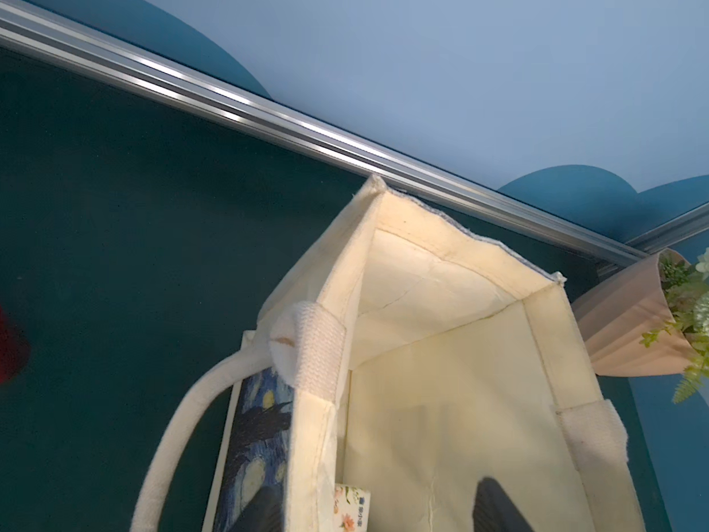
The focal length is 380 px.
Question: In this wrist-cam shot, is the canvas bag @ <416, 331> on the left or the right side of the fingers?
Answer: right

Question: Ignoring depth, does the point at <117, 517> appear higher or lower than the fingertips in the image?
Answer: lower

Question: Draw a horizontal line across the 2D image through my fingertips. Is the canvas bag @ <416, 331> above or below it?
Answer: above

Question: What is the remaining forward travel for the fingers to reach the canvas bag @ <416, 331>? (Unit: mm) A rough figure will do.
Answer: 228 mm

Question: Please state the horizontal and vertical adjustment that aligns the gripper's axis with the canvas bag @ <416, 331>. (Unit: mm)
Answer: right: 35 mm / down: 123 mm

